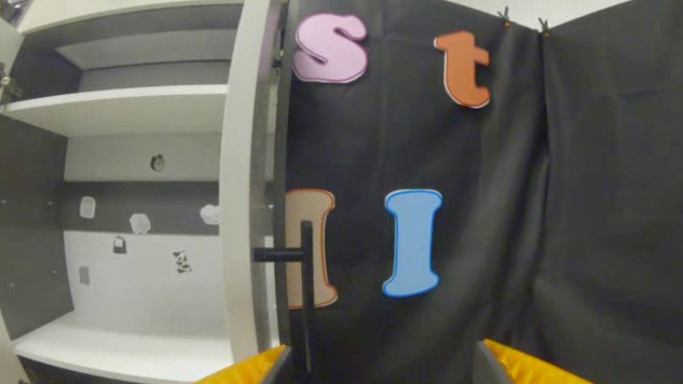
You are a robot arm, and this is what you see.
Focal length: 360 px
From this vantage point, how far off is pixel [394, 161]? 70.1 centimetres
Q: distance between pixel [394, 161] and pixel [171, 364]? 61.2 centimetres
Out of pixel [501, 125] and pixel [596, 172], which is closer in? pixel [596, 172]
